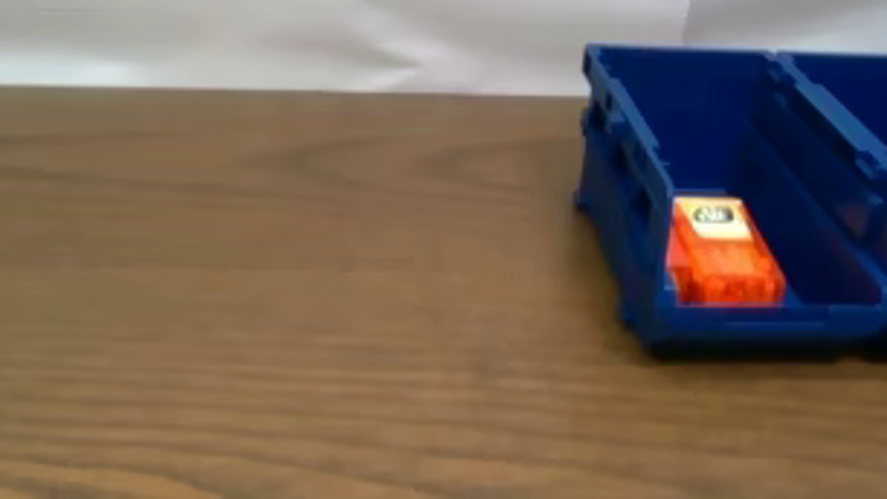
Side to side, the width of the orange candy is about four centimetres.
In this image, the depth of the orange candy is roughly forty centimetres.
